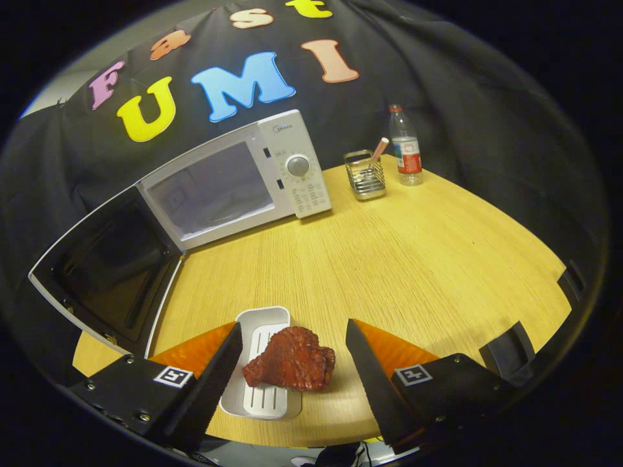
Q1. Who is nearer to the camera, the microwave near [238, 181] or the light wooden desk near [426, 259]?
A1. light wooden desk

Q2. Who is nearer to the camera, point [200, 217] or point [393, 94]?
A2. point [200, 217]

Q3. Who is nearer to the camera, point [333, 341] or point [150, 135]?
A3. point [333, 341]

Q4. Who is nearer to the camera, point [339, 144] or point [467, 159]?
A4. point [467, 159]

